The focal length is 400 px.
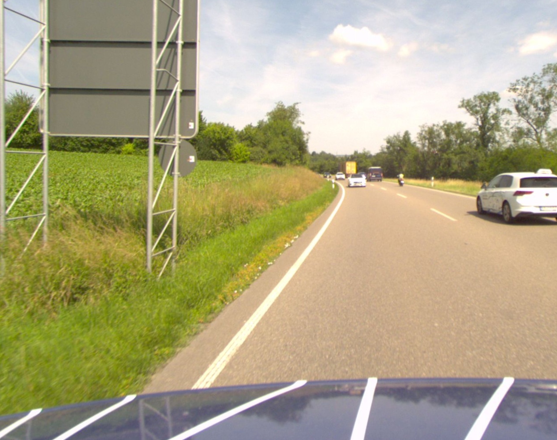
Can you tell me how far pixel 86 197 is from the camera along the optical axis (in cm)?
1661

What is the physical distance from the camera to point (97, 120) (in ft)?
22.9

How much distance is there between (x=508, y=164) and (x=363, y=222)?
61.4 metres

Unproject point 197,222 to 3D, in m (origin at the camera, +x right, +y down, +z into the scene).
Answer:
(-1.81, 0.03, 10.59)

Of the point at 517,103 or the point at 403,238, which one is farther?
the point at 517,103

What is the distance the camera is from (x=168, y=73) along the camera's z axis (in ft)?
21.6

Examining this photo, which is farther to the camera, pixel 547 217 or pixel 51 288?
pixel 547 217

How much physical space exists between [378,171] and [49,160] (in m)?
43.3

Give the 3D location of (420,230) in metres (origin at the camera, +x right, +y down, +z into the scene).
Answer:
(3.96, 0.32, 10.70)

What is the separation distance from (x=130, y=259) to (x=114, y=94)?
2.58m

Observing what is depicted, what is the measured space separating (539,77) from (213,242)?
189ft

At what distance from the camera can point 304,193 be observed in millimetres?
25749

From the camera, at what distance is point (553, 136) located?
54723mm

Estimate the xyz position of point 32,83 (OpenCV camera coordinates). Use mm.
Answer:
(-3631, -2139, 7067)

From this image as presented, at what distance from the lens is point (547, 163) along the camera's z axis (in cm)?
5578

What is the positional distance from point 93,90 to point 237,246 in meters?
3.84

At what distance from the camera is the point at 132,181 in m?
23.7

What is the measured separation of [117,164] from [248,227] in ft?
96.3

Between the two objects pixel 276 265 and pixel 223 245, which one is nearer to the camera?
pixel 276 265

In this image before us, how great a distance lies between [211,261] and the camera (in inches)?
323

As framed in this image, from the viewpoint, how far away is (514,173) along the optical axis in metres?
63.0

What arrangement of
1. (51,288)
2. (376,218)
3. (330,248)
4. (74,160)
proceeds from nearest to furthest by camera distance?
(51,288)
(330,248)
(376,218)
(74,160)

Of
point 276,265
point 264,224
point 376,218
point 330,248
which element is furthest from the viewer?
point 376,218
